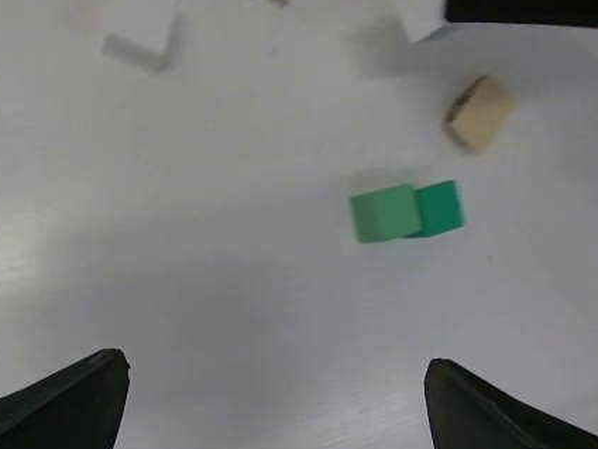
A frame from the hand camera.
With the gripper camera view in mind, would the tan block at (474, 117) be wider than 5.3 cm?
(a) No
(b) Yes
a
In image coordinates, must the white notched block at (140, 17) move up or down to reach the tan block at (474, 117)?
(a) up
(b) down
b
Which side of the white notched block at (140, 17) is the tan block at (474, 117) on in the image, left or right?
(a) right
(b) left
a
